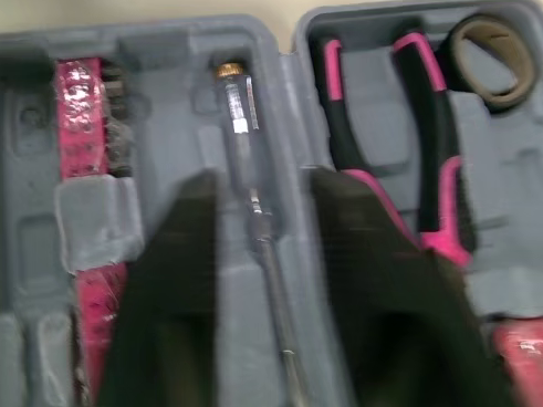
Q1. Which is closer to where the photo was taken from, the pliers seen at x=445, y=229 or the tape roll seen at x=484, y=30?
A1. The pliers, it seems.

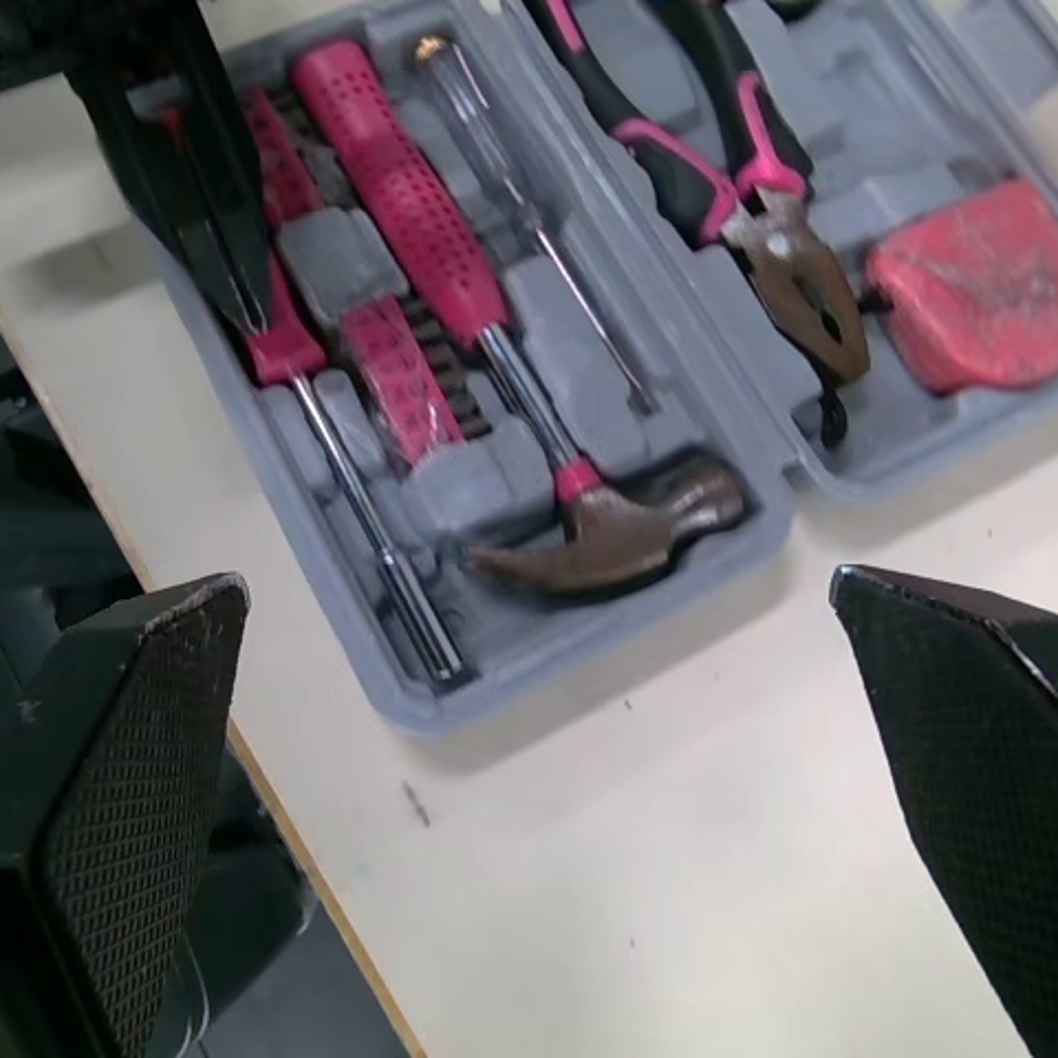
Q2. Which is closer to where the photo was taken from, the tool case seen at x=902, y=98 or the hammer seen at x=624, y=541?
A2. The hammer, it seems.

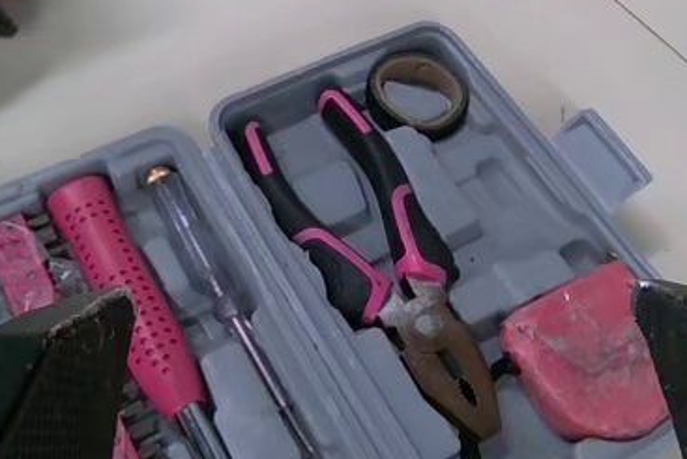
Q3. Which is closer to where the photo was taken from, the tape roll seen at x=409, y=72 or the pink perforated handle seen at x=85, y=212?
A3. The pink perforated handle, it seems.

